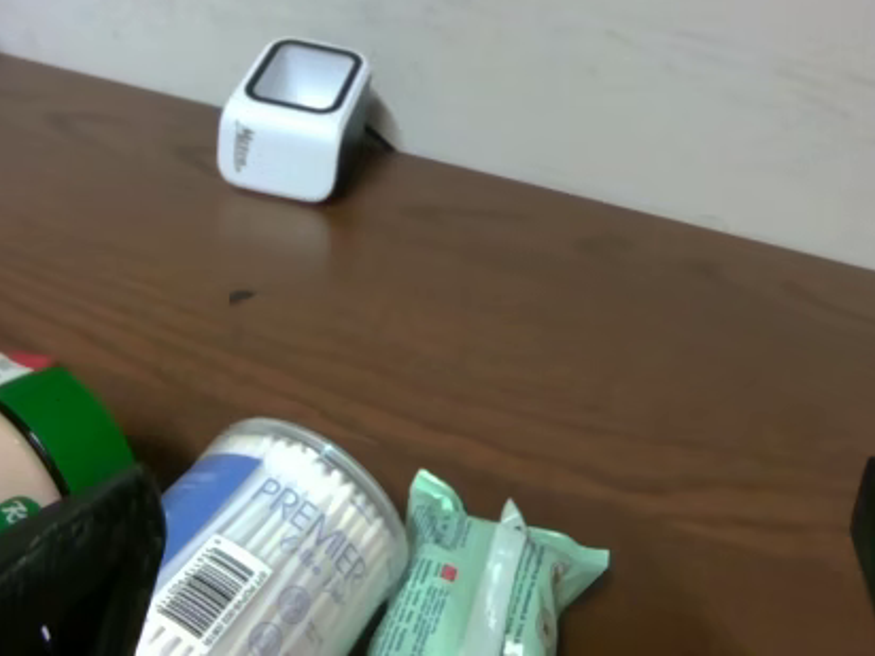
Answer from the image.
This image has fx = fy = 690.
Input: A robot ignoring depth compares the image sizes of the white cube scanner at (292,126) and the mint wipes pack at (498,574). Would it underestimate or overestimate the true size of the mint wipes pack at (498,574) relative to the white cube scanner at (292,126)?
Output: overestimate
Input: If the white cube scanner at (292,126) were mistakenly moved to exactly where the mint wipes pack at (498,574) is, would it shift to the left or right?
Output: right
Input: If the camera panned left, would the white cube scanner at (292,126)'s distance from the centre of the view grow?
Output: no
